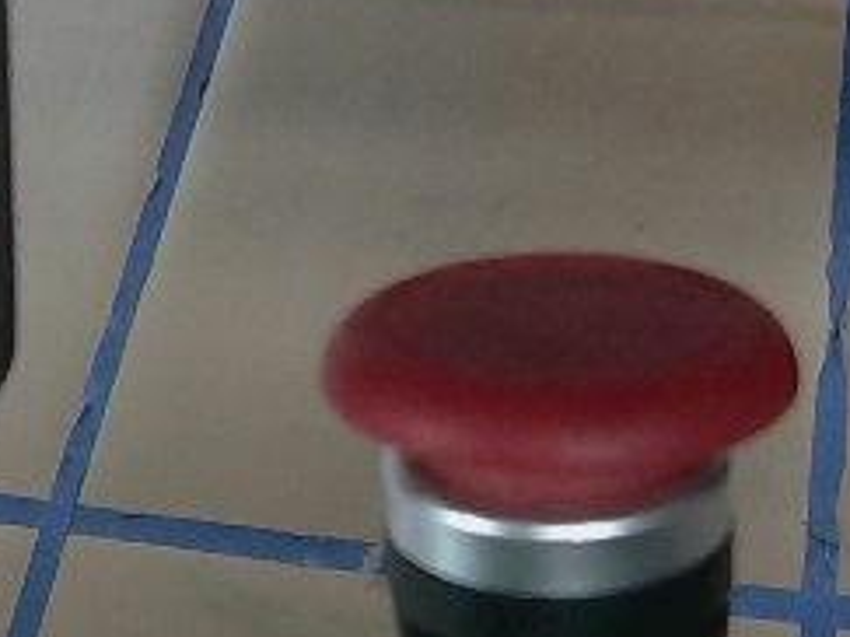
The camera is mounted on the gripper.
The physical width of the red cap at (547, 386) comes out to 3.9 centimetres.
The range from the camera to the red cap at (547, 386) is 12.8 centimetres.
